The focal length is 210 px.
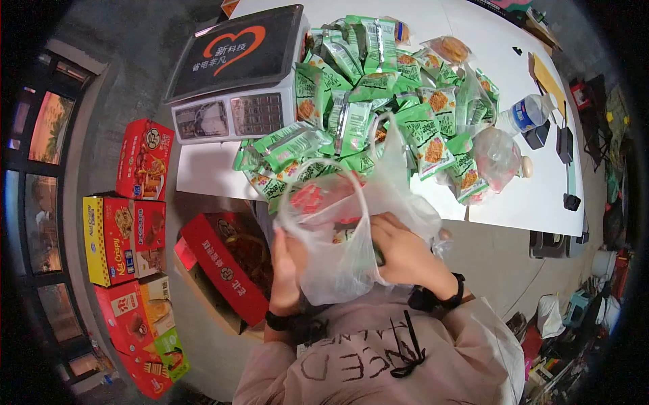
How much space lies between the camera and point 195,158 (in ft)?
1.479

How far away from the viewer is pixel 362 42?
0.344 meters

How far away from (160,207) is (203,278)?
61.0 cm

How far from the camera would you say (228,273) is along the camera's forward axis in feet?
2.000

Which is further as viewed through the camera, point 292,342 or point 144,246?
point 144,246

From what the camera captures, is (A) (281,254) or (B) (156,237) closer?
(A) (281,254)

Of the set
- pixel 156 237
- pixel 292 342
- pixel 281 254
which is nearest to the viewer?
pixel 281 254

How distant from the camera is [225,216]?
84.5cm

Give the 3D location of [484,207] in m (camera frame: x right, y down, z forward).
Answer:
(0.356, 0.022, 0.357)

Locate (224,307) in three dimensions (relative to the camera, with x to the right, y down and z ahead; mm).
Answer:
(-359, 399, 617)

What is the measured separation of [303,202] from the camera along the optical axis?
0.303 m

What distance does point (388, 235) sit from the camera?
0.274 meters

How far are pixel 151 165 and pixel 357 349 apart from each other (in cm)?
120.1

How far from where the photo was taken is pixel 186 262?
2.139ft

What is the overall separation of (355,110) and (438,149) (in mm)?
168

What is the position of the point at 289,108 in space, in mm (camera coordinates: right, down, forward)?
(-64, -171, 370)

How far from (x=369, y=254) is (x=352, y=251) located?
2.7 centimetres

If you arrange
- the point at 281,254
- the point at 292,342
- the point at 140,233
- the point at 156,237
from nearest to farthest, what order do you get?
1. the point at 281,254
2. the point at 292,342
3. the point at 140,233
4. the point at 156,237

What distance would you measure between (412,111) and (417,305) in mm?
345

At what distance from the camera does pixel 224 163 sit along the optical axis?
1.471 feet

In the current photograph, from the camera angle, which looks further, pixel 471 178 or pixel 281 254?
pixel 471 178

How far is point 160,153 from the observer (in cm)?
88.1

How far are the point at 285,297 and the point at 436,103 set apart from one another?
1.501 ft
